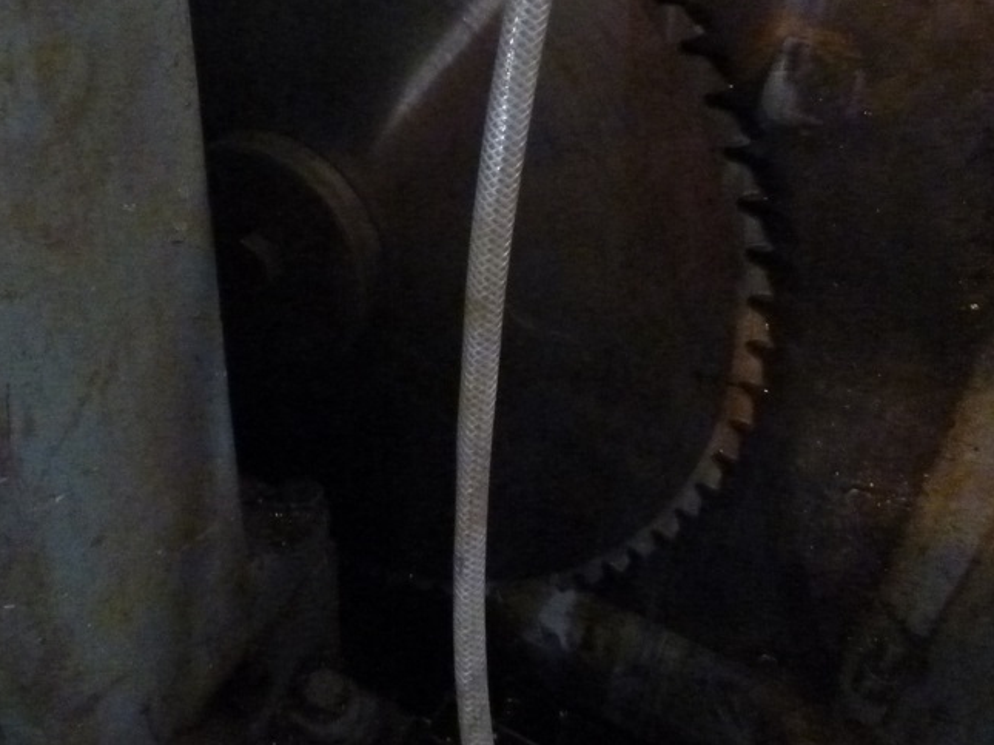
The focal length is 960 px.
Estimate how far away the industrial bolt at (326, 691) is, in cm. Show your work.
Edges: (301, 691), (351, 691)
Real size ~ 3.6 cm
Size in the image = 351 - 301 = 50 px
Distance from the camera = focal length * real size / size in the image = 960 * 3.6 / 50 = 69.1 cm
